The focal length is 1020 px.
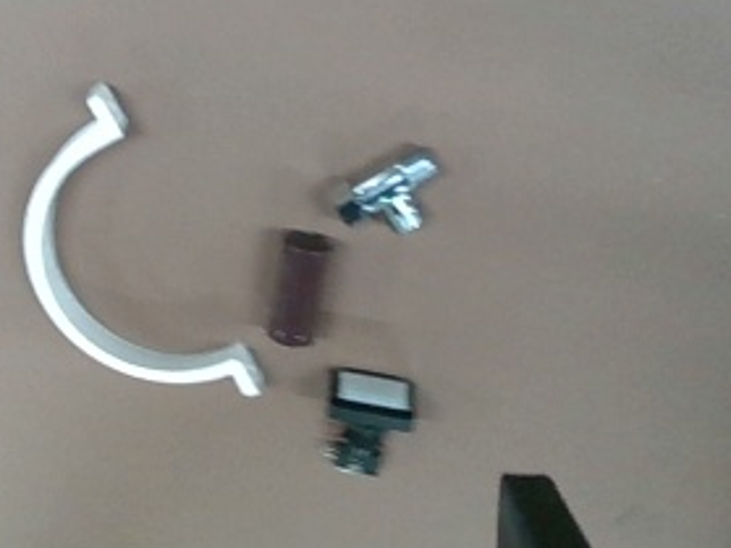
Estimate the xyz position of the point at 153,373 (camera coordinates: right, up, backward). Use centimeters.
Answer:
(-12.7, -5.8, -60.7)

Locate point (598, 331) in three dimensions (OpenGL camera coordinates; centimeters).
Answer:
(13.4, -3.2, -61.6)

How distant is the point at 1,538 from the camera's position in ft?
2.199

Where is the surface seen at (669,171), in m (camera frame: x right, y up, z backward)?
(0.167, 0.058, -0.579)

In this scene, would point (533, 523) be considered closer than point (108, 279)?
Yes

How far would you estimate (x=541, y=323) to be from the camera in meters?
0.614

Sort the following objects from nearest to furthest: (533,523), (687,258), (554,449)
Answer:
1. (533,523)
2. (687,258)
3. (554,449)

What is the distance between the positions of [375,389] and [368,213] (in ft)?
0.357

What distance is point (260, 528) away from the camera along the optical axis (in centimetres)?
66.8

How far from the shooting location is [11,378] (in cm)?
62.4

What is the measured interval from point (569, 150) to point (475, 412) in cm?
17.0

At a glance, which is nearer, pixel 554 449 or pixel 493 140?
pixel 493 140

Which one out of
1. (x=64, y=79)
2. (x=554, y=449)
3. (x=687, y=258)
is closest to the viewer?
(x=64, y=79)

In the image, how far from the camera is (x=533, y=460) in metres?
0.649

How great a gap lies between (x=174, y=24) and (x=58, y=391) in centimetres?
24.3

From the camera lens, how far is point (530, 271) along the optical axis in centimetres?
60.1

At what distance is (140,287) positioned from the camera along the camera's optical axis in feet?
1.973

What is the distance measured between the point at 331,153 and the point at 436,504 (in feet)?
0.776

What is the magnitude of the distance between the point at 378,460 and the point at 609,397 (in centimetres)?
14.2

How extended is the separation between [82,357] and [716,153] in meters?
0.387

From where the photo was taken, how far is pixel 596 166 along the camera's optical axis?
577 mm

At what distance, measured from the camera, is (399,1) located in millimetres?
539
